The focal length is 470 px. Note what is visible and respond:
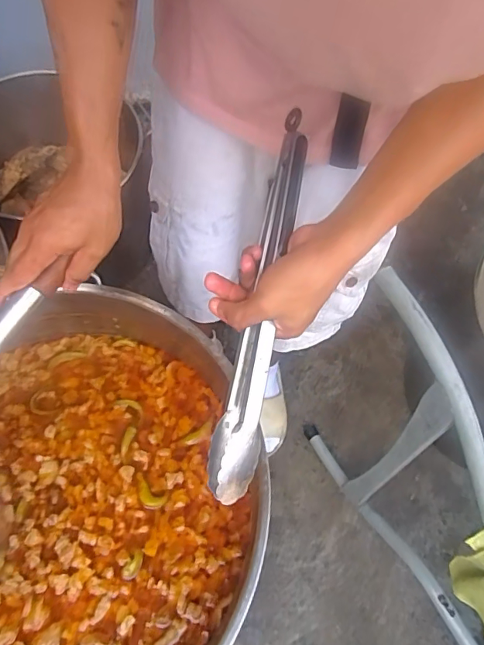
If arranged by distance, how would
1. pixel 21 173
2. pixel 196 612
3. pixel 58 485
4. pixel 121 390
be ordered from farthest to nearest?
pixel 21 173
pixel 121 390
pixel 58 485
pixel 196 612

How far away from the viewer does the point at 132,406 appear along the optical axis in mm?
670

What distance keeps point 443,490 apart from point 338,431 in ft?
0.921

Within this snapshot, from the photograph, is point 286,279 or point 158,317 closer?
point 286,279

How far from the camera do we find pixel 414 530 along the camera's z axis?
108.3cm

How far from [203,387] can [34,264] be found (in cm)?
31.4

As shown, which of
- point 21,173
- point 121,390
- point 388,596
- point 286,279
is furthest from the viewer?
point 21,173

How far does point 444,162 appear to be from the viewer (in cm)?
35.2

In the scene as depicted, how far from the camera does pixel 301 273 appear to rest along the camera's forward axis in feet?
1.257

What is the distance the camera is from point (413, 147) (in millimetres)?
363

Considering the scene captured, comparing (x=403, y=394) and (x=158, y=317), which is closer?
(x=158, y=317)

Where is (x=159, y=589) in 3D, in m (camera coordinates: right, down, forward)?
(-0.096, 0.315, 0.564)

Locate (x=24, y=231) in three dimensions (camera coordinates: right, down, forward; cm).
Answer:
(-20.6, -8.8, 45.4)

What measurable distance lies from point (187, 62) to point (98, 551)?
57.5 centimetres

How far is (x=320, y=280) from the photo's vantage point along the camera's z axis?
386 millimetres

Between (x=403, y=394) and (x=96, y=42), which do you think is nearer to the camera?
(x=96, y=42)

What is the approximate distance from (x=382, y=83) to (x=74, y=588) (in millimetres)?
607

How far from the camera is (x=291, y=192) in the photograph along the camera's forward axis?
0.434 meters

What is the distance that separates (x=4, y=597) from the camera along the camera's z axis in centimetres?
55.5

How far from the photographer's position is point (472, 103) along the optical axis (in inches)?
13.36

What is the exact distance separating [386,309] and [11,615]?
1.073 meters

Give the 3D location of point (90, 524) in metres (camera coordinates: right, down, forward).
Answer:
(-0.186, 0.250, 0.593)

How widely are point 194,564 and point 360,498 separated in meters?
0.488
